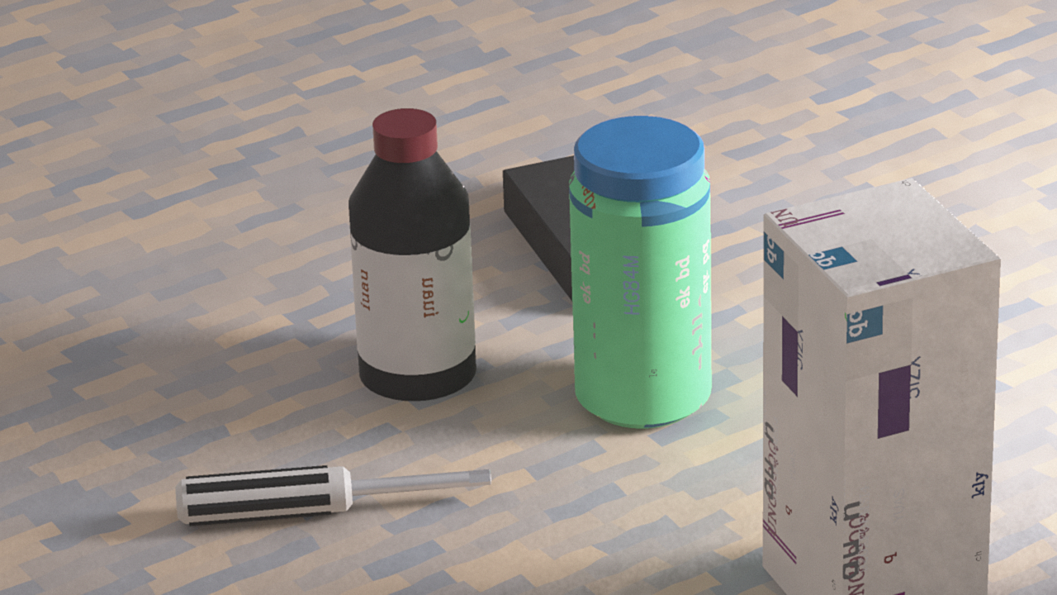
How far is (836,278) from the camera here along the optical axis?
1.493 meters

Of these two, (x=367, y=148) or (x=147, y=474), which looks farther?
(x=367, y=148)

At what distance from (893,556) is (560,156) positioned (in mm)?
472

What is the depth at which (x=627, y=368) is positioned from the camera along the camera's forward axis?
171.2 centimetres

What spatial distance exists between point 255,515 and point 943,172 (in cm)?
46.7

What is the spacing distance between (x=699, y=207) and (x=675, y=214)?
16 mm

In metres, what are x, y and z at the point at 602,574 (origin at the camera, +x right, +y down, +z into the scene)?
(0.033, 0.123, 1.633)

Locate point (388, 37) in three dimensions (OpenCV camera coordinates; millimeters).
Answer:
(-80, -148, 2098)

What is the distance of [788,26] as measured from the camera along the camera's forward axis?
2094 mm

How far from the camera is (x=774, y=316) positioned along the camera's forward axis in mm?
1555

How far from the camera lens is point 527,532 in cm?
166.3

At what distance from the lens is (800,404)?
5.089 feet

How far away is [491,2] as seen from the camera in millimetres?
2133

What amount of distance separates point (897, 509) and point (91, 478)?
39.6cm

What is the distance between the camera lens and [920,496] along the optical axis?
1547 millimetres

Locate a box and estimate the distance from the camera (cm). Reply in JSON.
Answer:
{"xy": [878, 396], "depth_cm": 151.2}

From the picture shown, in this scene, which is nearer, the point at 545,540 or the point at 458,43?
the point at 545,540

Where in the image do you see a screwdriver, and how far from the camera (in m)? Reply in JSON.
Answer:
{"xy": [296, 492], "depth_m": 1.667}

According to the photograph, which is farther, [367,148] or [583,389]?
[367,148]
